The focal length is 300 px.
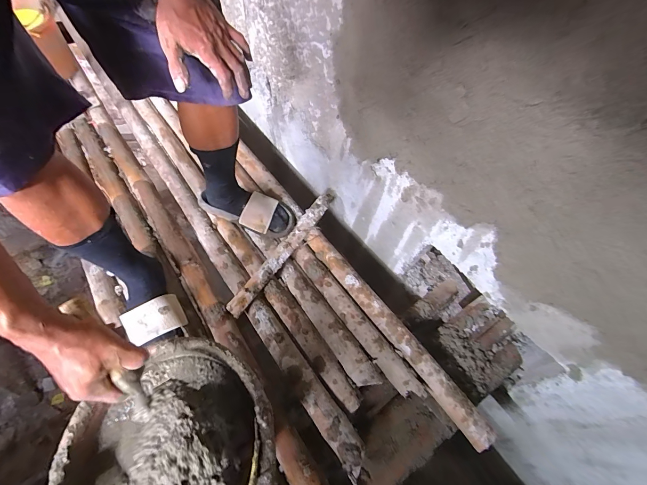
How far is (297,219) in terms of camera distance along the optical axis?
821 millimetres

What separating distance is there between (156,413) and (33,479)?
2286mm

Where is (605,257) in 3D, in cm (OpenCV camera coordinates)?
(35.4, 1.8, 37.9)

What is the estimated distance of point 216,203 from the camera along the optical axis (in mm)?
797

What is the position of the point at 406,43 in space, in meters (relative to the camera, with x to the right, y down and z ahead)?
(0.131, -0.313, 0.476)

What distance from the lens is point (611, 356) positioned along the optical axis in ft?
1.475

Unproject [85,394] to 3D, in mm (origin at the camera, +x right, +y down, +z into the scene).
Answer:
(-252, 161, 320)

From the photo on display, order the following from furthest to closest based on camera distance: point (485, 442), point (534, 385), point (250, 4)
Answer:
1. point (250, 4)
2. point (534, 385)
3. point (485, 442)

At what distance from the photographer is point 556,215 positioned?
1.342 feet

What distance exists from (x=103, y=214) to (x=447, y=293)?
76.6 centimetres

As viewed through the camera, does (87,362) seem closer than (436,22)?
Yes

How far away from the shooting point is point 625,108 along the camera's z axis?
314mm

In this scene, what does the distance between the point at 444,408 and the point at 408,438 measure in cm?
9.5

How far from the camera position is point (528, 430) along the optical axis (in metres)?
0.678

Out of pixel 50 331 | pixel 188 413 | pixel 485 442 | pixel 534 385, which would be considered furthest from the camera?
pixel 534 385

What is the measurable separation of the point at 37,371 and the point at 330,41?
2578 millimetres

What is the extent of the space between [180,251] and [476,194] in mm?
659

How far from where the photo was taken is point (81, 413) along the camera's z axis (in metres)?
0.399

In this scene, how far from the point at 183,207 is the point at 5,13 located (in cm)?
52.2

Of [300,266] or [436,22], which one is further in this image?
[300,266]

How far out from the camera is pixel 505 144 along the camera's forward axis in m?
0.421

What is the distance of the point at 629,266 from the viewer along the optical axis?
1.192ft

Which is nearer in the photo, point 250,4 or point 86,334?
point 86,334
